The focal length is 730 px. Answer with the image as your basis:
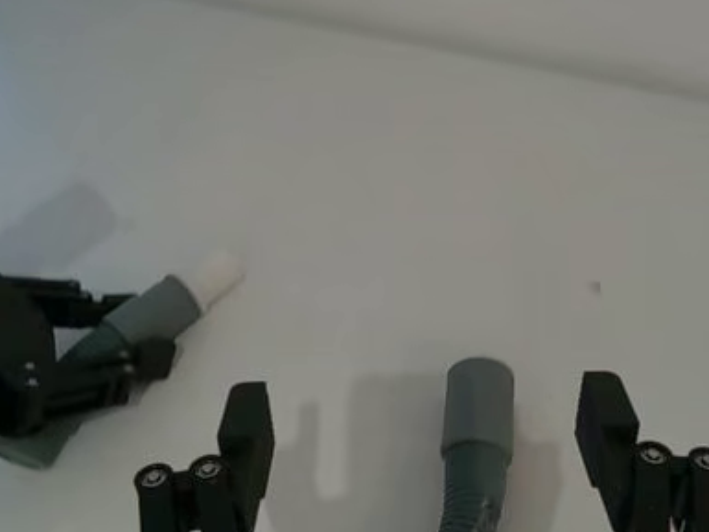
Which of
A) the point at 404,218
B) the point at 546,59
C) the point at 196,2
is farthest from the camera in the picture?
the point at 196,2

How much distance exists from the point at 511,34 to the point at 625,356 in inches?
9.33

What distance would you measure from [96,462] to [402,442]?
13.2 centimetres

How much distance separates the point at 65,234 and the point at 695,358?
0.327 meters

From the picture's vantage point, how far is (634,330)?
12.17 inches

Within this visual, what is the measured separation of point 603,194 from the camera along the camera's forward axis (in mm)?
361

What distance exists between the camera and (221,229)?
1.277ft

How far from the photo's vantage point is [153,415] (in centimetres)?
32.1

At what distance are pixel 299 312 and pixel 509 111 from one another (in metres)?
0.173

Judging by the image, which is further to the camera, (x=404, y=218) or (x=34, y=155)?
(x=34, y=155)

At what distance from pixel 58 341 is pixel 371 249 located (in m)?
0.156

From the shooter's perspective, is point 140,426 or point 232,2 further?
point 232,2

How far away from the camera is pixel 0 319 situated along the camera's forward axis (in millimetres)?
286

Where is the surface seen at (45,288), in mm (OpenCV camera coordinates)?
(-137, 10, 329)

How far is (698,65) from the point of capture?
400 mm

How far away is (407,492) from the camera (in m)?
0.281

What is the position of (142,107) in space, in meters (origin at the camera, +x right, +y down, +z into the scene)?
(-0.134, -0.100, 0.475)

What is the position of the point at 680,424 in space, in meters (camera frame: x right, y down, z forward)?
(0.131, 0.064, 0.279)

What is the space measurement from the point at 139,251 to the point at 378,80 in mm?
178

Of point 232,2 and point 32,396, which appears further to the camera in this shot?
point 232,2

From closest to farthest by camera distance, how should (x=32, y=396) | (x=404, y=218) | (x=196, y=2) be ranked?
1. (x=32, y=396)
2. (x=404, y=218)
3. (x=196, y=2)

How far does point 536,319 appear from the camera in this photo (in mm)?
320

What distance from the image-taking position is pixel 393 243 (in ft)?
1.190
